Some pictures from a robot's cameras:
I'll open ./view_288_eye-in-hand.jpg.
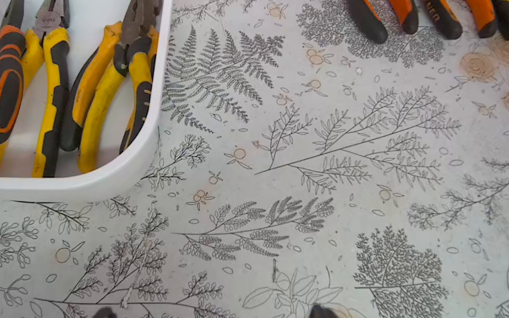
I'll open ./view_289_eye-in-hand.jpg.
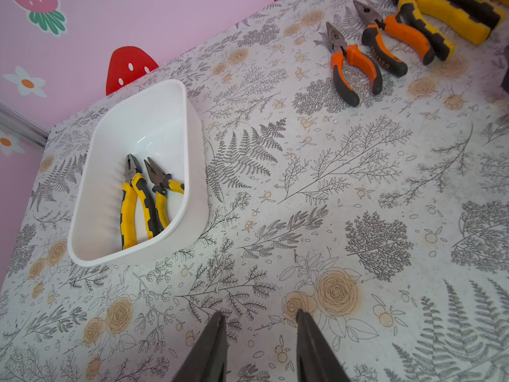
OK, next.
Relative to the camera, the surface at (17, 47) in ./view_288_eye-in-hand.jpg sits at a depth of 0.235 metres.
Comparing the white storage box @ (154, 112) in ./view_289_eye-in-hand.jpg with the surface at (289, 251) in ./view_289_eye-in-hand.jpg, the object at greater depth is the white storage box @ (154, 112) in ./view_289_eye-in-hand.jpg.
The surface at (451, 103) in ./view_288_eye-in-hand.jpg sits 0.284 metres from the camera.
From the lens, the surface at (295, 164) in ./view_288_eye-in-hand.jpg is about 0.254 metres away.
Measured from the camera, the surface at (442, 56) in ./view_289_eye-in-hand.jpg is 0.243 metres away.
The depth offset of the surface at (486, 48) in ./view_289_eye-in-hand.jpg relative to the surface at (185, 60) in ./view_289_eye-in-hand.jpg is -0.238 metres.
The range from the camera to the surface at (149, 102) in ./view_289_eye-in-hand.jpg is 0.347 metres.
